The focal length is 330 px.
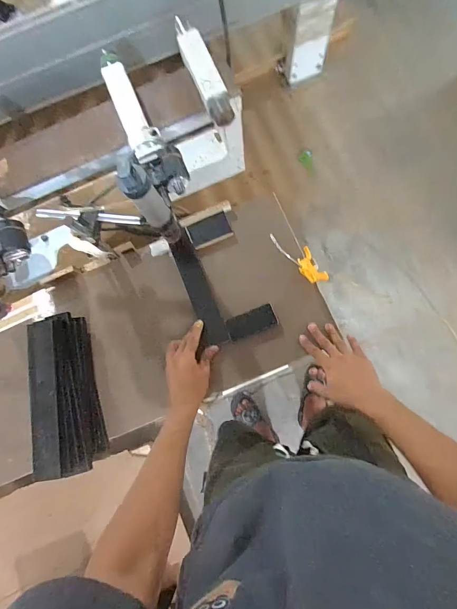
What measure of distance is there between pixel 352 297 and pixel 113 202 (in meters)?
1.18

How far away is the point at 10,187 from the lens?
36.36 inches

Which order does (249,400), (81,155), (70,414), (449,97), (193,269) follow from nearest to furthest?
(70,414) < (193,269) < (81,155) < (249,400) < (449,97)

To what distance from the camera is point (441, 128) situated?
5.720 ft

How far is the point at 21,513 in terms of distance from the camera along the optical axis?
4.843 ft

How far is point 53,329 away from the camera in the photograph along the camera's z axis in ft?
2.10

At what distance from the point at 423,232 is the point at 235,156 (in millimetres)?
1152

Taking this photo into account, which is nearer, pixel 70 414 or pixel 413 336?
pixel 70 414

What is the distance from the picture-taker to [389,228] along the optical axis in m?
1.78

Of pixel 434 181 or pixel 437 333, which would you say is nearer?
pixel 437 333

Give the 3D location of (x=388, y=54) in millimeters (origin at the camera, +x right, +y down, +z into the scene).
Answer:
(814, -1274, 1690)

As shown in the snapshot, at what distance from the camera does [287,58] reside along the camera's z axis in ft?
5.22

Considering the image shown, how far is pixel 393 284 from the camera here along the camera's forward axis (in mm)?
1580

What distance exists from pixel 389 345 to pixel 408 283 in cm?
31.1

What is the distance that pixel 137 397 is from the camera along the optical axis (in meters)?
0.76

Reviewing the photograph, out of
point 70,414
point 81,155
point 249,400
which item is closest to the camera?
point 70,414

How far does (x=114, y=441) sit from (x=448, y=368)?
1.54 m

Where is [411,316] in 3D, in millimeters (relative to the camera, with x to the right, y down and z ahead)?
(875, 59, 1587)

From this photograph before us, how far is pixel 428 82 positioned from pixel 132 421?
212.4 cm

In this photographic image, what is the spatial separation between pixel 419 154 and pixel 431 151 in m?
0.06

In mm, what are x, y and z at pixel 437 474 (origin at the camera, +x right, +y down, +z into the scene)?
(276, 225, 439)

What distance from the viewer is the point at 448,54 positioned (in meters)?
1.65

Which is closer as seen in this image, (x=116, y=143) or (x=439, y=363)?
(x=116, y=143)
